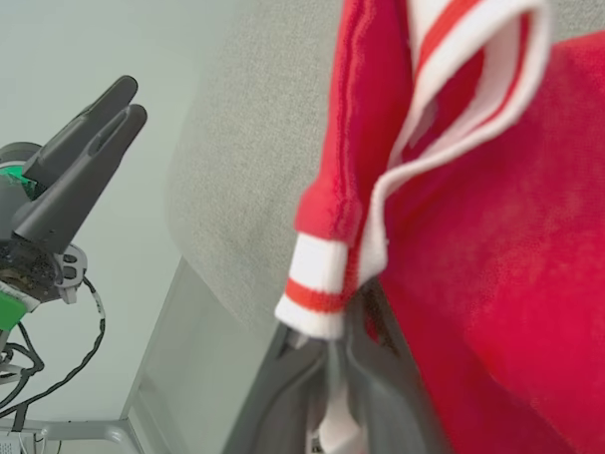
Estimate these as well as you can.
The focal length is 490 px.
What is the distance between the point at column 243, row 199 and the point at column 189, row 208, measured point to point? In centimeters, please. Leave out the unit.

12.7

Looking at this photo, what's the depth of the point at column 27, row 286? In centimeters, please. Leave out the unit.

27.6

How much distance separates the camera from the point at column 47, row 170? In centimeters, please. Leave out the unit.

27.9

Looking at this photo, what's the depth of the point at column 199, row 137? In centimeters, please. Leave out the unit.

57.6

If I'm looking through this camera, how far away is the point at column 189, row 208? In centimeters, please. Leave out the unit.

55.0

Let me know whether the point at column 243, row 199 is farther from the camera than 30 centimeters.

Yes.

